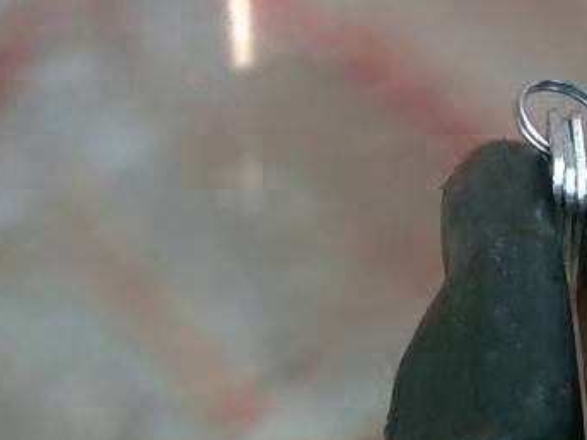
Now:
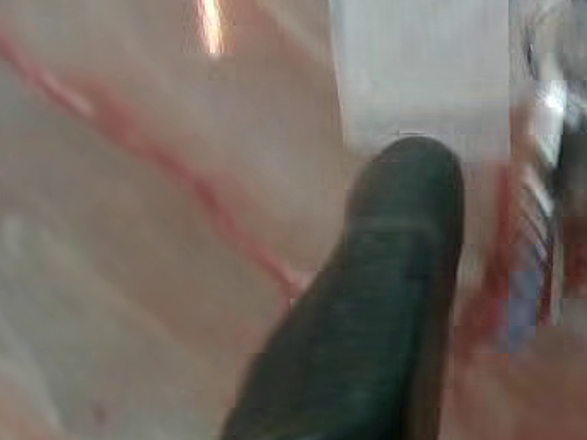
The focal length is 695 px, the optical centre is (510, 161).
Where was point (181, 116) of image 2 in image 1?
[444, 60]
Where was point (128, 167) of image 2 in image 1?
[378, 112]
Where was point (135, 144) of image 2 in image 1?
[390, 88]
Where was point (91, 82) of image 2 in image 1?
[354, 27]
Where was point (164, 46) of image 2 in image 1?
out of view
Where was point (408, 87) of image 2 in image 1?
out of view
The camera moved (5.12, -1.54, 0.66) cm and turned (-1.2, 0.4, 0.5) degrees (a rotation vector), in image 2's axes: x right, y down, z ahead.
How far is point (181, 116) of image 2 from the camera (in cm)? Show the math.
Match in image 1: (444, 60)
Lens distortion: small
Without the rotation = (444, 60) rotated by (1.2, -0.4, -0.5) degrees = (438, 46)
Shift in x = 438 - 181 = 257 px
Pixels from centre = 438 - 510 = -72 px
Depth = (focal length * move right - pixels from centre * move ahead) / shift = (695 * 5.12 - (-72) * 0.66) / 257 = (3558.4 - (-47.52)) / 257 = 3605.92 / 257 = 14.0 cm
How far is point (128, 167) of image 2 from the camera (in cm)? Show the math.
Match in image 1: (378, 112)
Lens distortion: small
Without the rotation = (378, 112) rotated by (1.2, -0.4, -0.5) degrees = (372, 98)
Shift in x = 372 - 128 = 244 px
Pixels from centre = 372 - 510 = -138 px
Depth = (focal length * move right - pixels from centre * move ahead) / shift = (695 * 5.12 - (-138) * 0.66) / 244 = (3558.4 - (-91.08)) / 244 = 3649.48 / 244 = 15.0 cm
